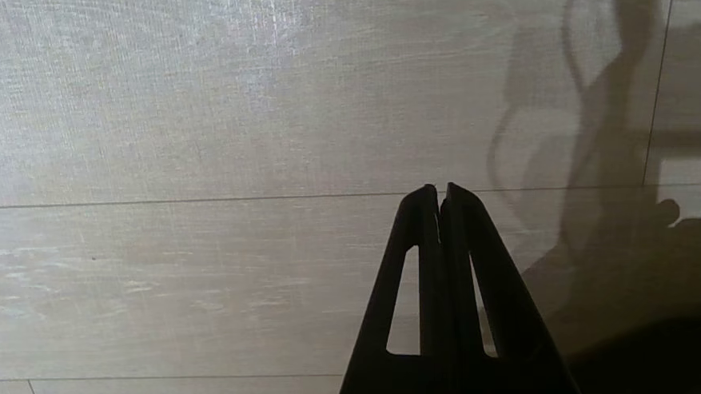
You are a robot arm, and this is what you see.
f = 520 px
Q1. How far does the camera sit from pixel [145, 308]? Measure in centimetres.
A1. About 52.5 centimetres.

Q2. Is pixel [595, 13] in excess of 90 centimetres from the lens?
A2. no

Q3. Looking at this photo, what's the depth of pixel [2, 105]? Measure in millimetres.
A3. Roughly 464 millimetres from the viewpoint.

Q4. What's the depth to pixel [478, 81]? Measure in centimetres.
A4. Looks like 41.2 centimetres.

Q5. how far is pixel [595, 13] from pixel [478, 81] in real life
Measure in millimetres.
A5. Best guess: 99 millimetres.

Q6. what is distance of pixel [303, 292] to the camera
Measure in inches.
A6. It's roughly 19.6 inches from the lens.

